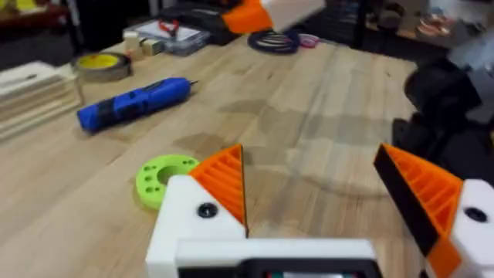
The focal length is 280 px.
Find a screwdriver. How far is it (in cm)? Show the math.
Location: (133, 103)
Opposite edges: (133, 90), (142, 116)
Size in pixels = √((142 - 133)² + (116 - 90)²) = 28 px
Actual size ≈ 4.6 cm
Distance = focal length · actual size / size in pixels = 280 · 4.6 / 28 = 46.0 cm
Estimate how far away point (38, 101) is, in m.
0.457
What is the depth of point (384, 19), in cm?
156.7
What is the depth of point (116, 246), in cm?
29.8
